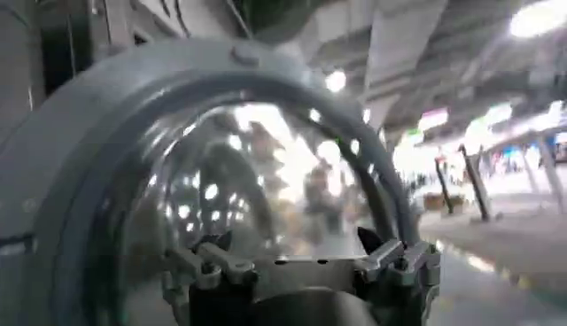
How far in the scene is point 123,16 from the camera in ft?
1.603

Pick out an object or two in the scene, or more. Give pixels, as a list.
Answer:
- door (258,177)

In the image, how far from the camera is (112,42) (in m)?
0.454
